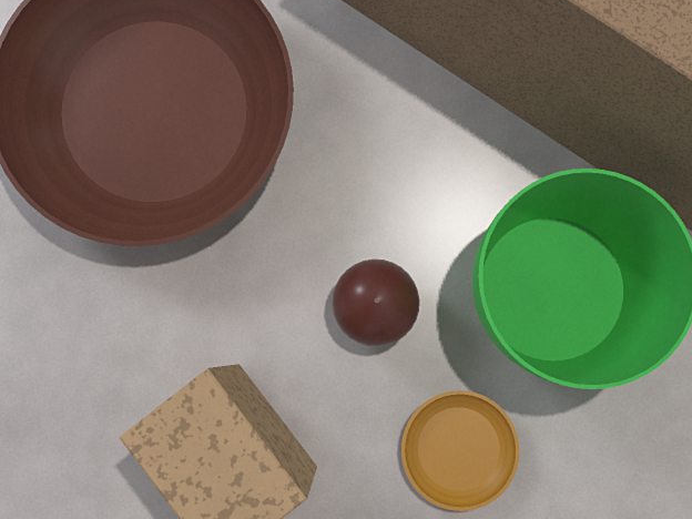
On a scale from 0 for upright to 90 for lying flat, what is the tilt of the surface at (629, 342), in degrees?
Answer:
roughly 10°
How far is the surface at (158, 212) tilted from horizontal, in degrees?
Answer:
roughly 41°
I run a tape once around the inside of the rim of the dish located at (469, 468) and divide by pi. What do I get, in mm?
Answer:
roughly 51 millimetres
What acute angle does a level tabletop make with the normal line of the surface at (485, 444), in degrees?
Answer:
roughly 90°
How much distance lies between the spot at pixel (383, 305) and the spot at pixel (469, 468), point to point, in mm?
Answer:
roughly 92 millimetres
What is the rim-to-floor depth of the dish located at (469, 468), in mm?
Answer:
roughly 7 millimetres
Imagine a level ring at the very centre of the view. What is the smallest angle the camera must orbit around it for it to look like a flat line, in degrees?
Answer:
roughly 84°
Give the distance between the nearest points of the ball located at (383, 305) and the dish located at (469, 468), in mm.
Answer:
roughly 32 millimetres
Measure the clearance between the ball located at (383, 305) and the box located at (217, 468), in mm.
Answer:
roughly 48 millimetres
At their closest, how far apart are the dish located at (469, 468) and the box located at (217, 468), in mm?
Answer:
roughly 39 millimetres
